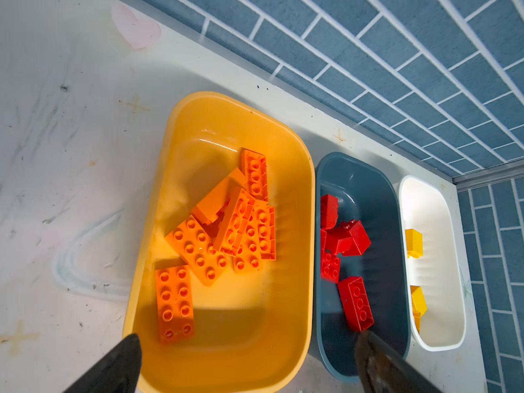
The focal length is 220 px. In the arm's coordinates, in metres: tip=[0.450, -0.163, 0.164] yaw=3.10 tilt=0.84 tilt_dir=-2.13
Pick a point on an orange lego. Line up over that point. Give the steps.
Orange lego: at (174, 296)
Where the gripper would land: (175, 301)
Gap right in the image ≈ -0.002 m
Gap up in the image ≈ 0.004 m
Image right, in the arm's axes = (cos(yaw), sin(yaw)) = (cos(3.10), sin(3.10)) = (-0.999, 0.042)
Image up, in the arm's axes = (-sin(yaw), cos(yaw)) = (-0.042, -0.999)
Move = gap right × image right + gap up × image up = -0.002 × (-0.999, 0.042) + 0.004 × (-0.042, -0.999) = (0.002, -0.004) m
Goal = tip + move = (0.450, -0.163) + (0.002, -0.004) = (0.452, -0.167) m
Distance to move = √(0.002² + (-0.004)²) = 0.004 m
Lined up already (within 0.02 m)? 0.004 < 0.02, so yes
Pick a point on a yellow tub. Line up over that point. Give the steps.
Yellow tub: at (246, 349)
Where the gripper would land: (175, 301)
Gap right in the image ≈ 0.077 m
Gap up in the image ≈ -0.051 m
Image right, in the arm's axes = (cos(yaw), sin(yaw)) = (cos(3.10), sin(3.10)) = (-0.999, 0.042)
Image up, in the arm's axes = (-sin(yaw), cos(yaw)) = (-0.042, -0.999)
Move = gap right × image right + gap up × image up = 0.077 × (-0.999, 0.042) + (-0.051) × (-0.042, -0.999) = (-0.075, 0.054) m
Goal = tip + move = (0.450, -0.163) + (-0.075, 0.054) = (0.375, -0.109) m
Distance to move = √((-0.075)² + 0.054²) = 0.092 m
Lined up already (within 0.02 m)? 0.092 ≥ 0.02, so no
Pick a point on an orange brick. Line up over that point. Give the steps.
Orange brick: at (252, 160)
Where the gripper would land: (175, 301)
Gap right in the image ≈ 0.081 m
Gap up in the image ≈ 0.151 m
Image right, in the arm's axes = (cos(yaw), sin(yaw)) = (cos(3.10), sin(3.10)) = (-0.999, 0.042)
Image up, in the arm's axes = (-sin(yaw), cos(yaw)) = (-0.042, -0.999)
Move = gap right × image right + gap up × image up = 0.081 × (-0.999, 0.042) + 0.151 × (-0.042, -0.999) = (-0.087, -0.147) m
Goal = tip + move = (0.450, -0.163) + (-0.087, -0.147) = (0.363, -0.310) m
Distance to move = √((-0.087)² + (-0.147)²) = 0.171 m
Lined up already (within 0.02 m)? 0.171 ≥ 0.02, so no
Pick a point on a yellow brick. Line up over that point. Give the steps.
Yellow brick: at (414, 236)
Where the gripper would land: (175, 301)
Gap right in the image ≈ 0.397 m
Gap up in the image ≈ 0.080 m
Image right, in the arm's axes = (cos(yaw), sin(yaw)) = (cos(3.10), sin(3.10)) = (-0.999, 0.042)
Image up, in the arm's axes = (-sin(yaw), cos(yaw)) = (-0.042, -0.999)
Move = gap right × image right + gap up × image up = 0.397 × (-0.999, 0.042) + 0.080 × (-0.042, -0.999) = (-0.400, -0.063) m
Goal = tip + move = (0.450, -0.163) + (-0.400, -0.063) = (0.050, -0.226) m
Distance to move = √((-0.400)² + (-0.063)²) = 0.405 m
Lined up already (within 0.02 m)? 0.405 ≥ 0.02, so no
